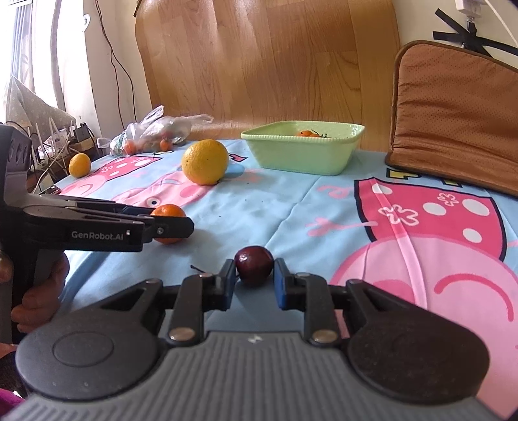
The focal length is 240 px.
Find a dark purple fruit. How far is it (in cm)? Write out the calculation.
Pixel: (254, 260)
Endpoints: (248, 246), (262, 283)
Apparent size = √((262 - 248)² + (283 - 246)²) = 40 px
Real size ≈ 2.5 cm
Depth = focal length × real size / apparent size = 240 × 2.5 / 40 = 15.0 cm
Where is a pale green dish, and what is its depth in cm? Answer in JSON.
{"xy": [274, 143], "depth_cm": 32.0}
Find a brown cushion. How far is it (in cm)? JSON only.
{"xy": [434, 111], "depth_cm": 33.3}
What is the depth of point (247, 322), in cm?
13.7
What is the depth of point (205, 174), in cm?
30.8
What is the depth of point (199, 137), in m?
0.64
